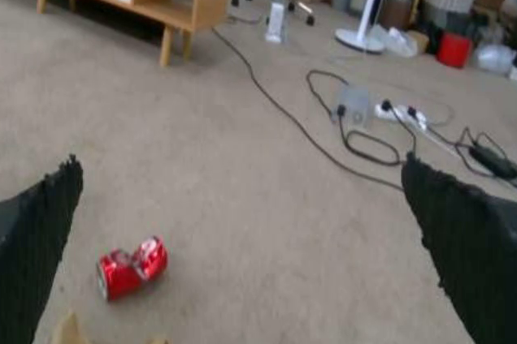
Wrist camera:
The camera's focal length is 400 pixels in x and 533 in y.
Q1. What is the real-world size of the crushed red soda can at its longest in inches? Round it. Leave out the unit.
A1. 5

